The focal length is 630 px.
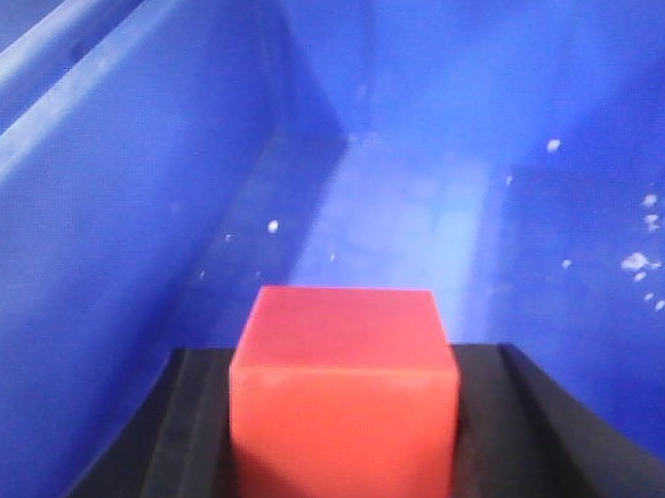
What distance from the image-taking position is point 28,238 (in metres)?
0.281

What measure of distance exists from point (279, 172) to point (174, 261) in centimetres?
12.9

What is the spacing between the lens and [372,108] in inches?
19.64

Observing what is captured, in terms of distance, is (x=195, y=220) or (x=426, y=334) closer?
(x=426, y=334)

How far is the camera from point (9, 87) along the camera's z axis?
0.314m

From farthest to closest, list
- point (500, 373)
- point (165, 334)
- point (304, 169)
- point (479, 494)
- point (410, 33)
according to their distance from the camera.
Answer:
point (304, 169) > point (410, 33) > point (165, 334) > point (500, 373) > point (479, 494)

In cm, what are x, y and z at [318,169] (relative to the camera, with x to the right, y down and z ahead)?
(-1.1, -6.3, 50.1)

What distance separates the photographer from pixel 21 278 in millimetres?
281

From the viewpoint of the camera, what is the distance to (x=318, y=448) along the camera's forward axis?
94 millimetres

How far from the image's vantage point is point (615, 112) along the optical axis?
443mm

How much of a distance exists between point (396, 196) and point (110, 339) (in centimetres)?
22.8

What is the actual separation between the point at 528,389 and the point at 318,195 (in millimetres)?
395

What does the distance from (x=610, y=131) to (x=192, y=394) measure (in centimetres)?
43.3

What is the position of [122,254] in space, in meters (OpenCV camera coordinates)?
(-0.116, 0.003, 0.352)

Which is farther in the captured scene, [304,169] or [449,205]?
[304,169]

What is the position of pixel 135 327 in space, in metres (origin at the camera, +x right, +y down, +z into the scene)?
(-0.116, 0.046, 0.378)

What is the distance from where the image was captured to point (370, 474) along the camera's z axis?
0.095 metres

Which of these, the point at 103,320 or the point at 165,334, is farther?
the point at 165,334

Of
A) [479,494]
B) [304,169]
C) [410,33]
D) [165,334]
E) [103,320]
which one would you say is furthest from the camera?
[304,169]

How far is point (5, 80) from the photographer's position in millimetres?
313

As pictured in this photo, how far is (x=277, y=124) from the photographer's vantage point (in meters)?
0.529

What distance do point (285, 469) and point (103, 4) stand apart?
0.352 metres

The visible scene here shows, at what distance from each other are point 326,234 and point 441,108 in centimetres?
13.4
